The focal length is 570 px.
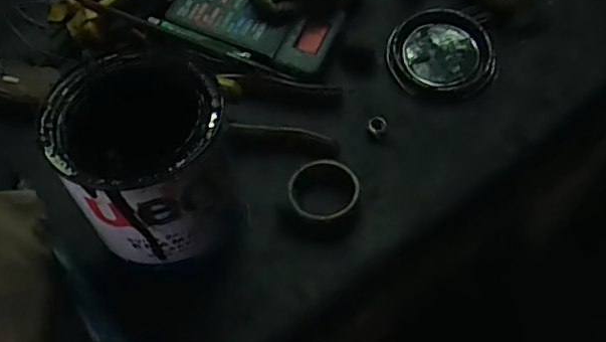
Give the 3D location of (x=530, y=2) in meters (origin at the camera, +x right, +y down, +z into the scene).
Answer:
(0.178, -0.132, 0.450)

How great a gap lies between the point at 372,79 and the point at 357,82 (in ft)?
0.036

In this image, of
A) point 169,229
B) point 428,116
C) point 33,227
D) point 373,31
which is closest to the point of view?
point 169,229

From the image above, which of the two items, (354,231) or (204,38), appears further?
(204,38)

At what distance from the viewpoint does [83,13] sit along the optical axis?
1.326 ft

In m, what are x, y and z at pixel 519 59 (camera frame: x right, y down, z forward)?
(0.158, -0.081, 0.418)

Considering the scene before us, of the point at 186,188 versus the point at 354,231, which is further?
the point at 354,231

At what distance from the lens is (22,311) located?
0.297m

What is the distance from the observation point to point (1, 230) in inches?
12.51

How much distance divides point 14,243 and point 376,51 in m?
0.268

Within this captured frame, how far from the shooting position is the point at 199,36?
15.80 inches

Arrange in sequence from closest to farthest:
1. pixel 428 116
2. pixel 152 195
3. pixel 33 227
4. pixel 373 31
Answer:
pixel 152 195
pixel 33 227
pixel 428 116
pixel 373 31

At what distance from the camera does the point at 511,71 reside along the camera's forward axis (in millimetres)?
411

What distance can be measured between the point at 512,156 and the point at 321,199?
0.129 m

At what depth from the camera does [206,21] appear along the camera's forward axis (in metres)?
0.409

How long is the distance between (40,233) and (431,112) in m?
0.256

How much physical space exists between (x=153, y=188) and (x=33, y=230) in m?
0.115

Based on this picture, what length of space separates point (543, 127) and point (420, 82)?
0.289 feet

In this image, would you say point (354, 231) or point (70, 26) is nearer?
point (354, 231)

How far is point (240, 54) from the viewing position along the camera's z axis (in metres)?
0.395

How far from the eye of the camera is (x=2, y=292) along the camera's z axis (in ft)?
0.980

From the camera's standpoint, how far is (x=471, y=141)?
378 millimetres

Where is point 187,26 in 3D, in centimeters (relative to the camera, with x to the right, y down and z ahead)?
(-8.1, -10.1, 40.6)
